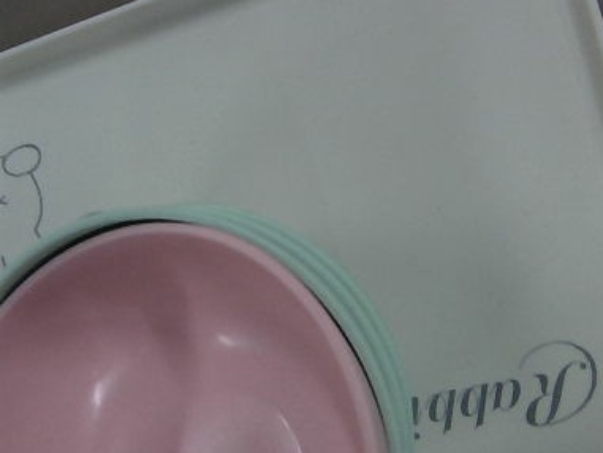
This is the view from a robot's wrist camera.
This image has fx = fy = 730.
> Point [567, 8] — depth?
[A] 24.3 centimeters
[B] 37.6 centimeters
A
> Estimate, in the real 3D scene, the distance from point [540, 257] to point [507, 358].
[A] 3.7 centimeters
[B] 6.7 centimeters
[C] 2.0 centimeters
A
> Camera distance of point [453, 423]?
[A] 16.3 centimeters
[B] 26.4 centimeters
B
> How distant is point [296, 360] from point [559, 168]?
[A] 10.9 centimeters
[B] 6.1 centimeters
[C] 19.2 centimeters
A
